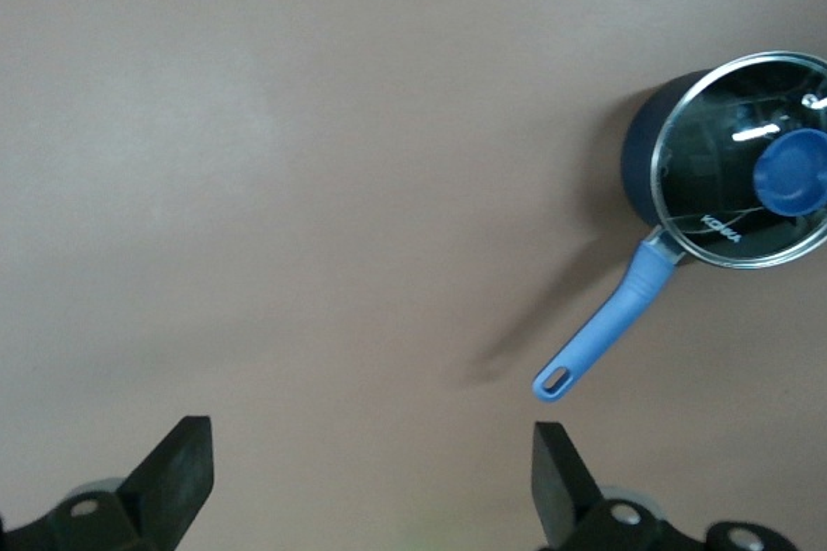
Query: How far does the lid at pixel (754, 148) sit to either side of the jaws? (Unit: centimeters) Return JSON. Positive means right.
Result: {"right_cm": 27.7}
Query: Which one, up or down in the camera frame, makes the tool point straight at the lid at pixel (754, 148)? Return JSON.
Result: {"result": "up"}
Query: How far ahead of the fingertips is the lid at pixel (754, 148), measured along the gripper's pointing direction? (Unit: centimeters) Return JSON.
Result: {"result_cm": 26.3}
